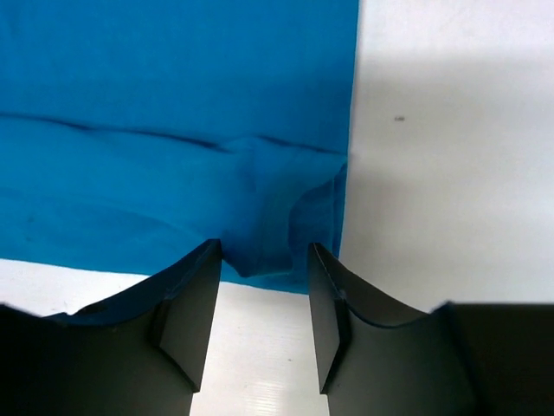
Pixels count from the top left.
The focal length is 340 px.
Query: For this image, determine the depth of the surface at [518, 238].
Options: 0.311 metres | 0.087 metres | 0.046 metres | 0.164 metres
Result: 0.164 metres
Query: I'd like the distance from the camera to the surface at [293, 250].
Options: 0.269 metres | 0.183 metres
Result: 0.183 metres
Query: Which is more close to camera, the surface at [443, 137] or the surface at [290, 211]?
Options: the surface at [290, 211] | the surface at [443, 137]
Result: the surface at [443, 137]
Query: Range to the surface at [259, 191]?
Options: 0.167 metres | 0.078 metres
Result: 0.167 metres
